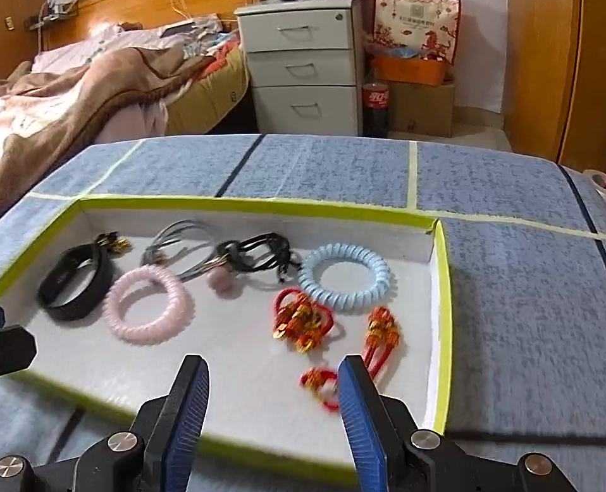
(1) Report the depth value at pixel x=384, y=99. Roughly is fine.
Solution: Roughly 141 cm from the viewpoint.
(2) Can you tell how far pixel x=66, y=339 is from the camera? Roughly is fine.
Solution: Looks like 21 cm.
(3) From the camera's point of view, is pixel x=515, y=444 or pixel x=527, y=234 farther away?
Solution: Pixel x=527, y=234 is the farther one.
(4) For pixel x=188, y=26 and pixel x=259, y=308, how much farther from the camera is the first? Roughly is fine.
Solution: Pixel x=188, y=26 sits 119 cm further back.
